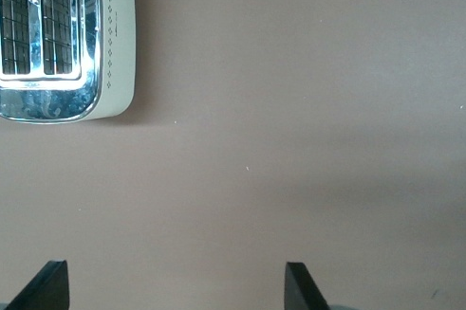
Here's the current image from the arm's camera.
**Question:** Measure the gap from the fingertips to the toaster at (49, 17). Use cm. Leave out the unit.
**Answer:** 41.0

